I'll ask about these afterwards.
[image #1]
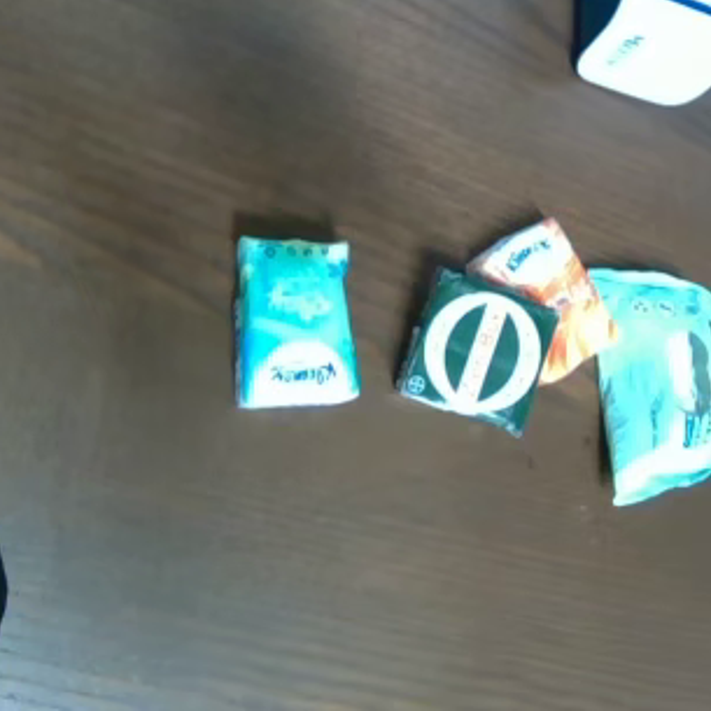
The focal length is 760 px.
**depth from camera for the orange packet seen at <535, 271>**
38.8 cm.

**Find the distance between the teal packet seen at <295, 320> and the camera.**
33.1 cm.

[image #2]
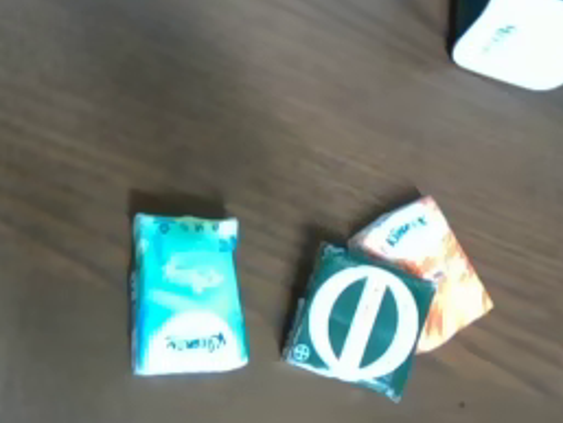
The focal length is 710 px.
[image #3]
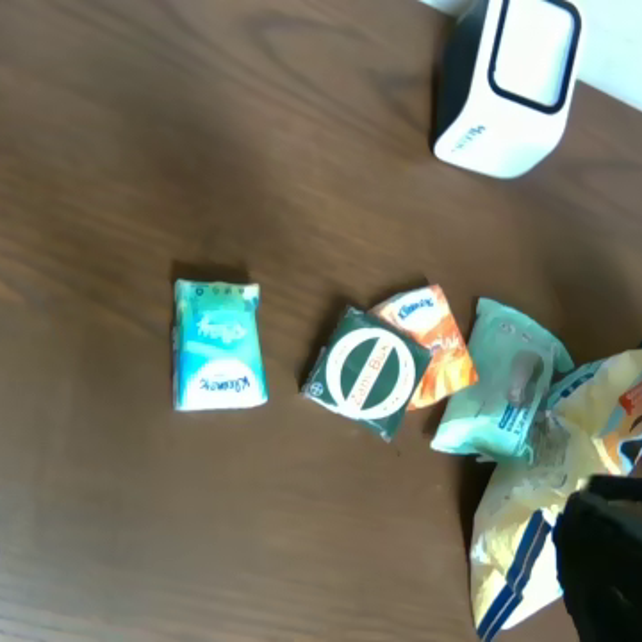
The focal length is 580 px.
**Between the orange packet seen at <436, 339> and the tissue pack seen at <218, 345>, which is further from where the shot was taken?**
The orange packet.

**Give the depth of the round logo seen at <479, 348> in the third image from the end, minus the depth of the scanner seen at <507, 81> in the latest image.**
-5.8 cm.

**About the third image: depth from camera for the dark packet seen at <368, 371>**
35.7 cm.

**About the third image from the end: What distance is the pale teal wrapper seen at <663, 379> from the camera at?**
38.9 cm.

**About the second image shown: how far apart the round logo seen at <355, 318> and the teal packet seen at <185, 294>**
8.8 cm.

